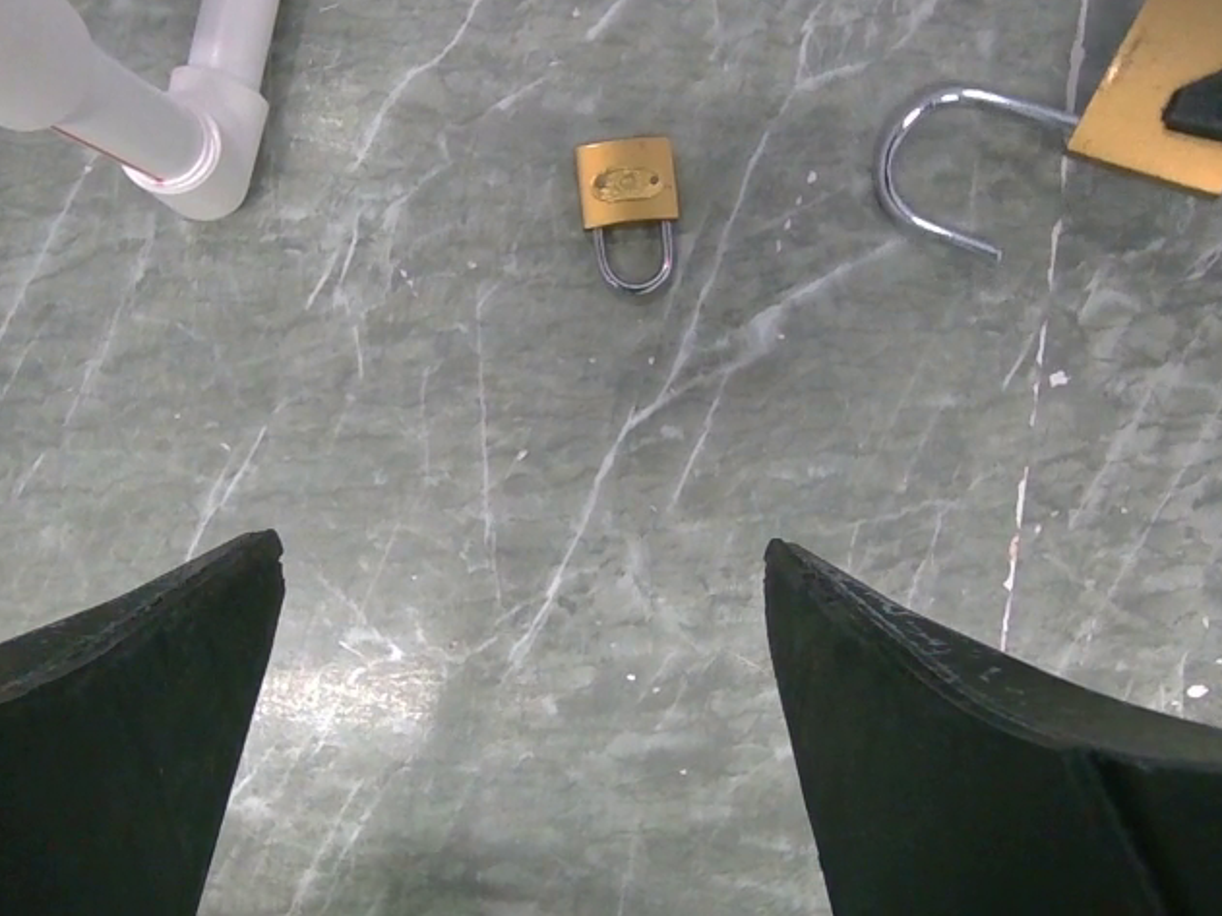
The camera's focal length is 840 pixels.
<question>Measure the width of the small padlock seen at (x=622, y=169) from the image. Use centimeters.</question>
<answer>3.6 cm</answer>
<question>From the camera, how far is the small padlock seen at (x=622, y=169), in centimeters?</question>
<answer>31.4 cm</answer>
